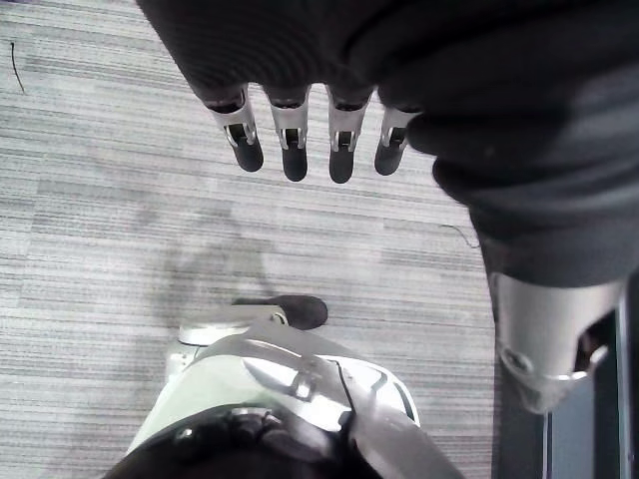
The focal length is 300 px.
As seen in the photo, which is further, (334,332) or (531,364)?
(334,332)

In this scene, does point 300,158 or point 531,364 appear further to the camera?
point 300,158

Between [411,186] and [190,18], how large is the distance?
629mm

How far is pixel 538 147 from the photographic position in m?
0.051

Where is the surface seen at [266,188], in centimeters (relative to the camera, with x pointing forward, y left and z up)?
(60.5, 12.5, 12.1)

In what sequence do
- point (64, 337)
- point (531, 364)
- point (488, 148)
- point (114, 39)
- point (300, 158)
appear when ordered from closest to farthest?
1. point (488, 148)
2. point (531, 364)
3. point (300, 158)
4. point (64, 337)
5. point (114, 39)

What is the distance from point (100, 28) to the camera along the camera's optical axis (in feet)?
1.930

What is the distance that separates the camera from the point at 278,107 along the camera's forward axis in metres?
0.129

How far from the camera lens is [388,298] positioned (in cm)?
62.1

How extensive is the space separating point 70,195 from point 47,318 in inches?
8.74

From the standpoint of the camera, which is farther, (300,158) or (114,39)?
(114,39)

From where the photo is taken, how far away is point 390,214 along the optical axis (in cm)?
64.1

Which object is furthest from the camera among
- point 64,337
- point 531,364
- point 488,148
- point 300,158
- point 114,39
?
point 114,39

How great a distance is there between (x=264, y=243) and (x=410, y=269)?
12.10 inches

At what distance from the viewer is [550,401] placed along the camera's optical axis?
8.7 centimetres

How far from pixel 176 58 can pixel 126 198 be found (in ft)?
1.930

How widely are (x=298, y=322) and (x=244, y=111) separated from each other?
0.500 m

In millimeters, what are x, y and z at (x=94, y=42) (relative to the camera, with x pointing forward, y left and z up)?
(584, 456, 401)

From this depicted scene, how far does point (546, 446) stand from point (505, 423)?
0.109 m

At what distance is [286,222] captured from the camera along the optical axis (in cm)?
60.8

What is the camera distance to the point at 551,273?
2.57 inches

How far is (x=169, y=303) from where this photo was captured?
0.557 meters

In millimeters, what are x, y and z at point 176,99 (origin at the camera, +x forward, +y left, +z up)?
(598, 300, 295)
